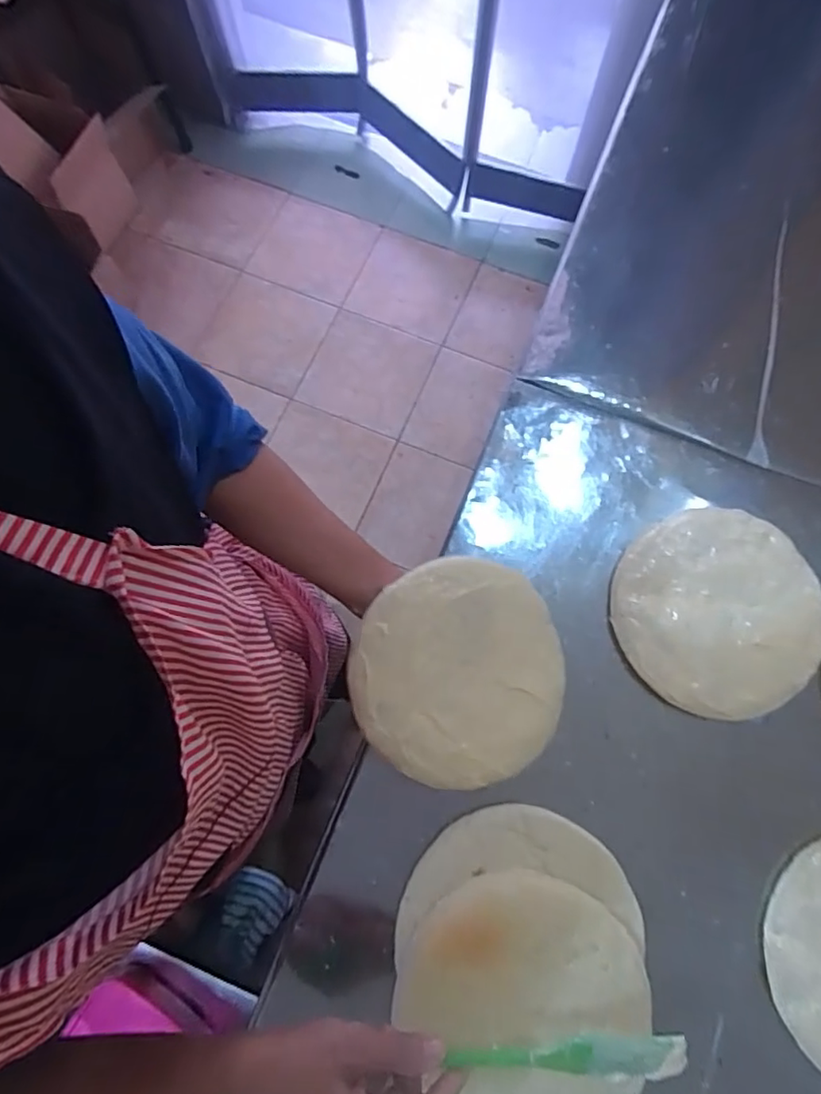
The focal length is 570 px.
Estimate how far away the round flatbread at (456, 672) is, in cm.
50.2
